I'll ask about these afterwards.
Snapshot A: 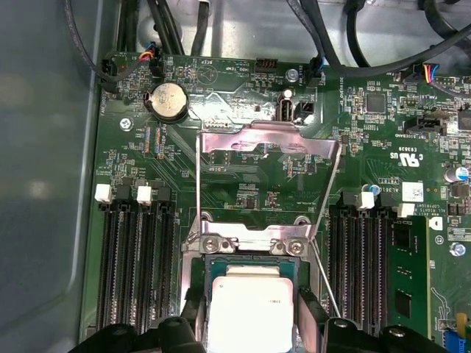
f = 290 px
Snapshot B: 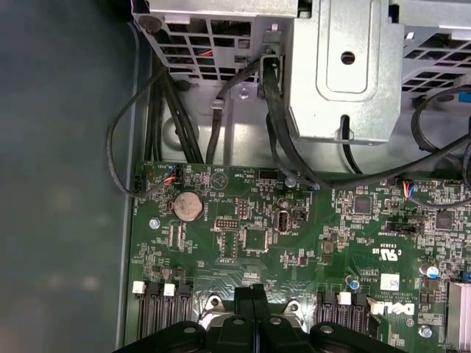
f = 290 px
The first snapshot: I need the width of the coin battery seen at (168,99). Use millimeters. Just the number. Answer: 23
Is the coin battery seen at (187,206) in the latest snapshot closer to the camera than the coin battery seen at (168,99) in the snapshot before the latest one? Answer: No
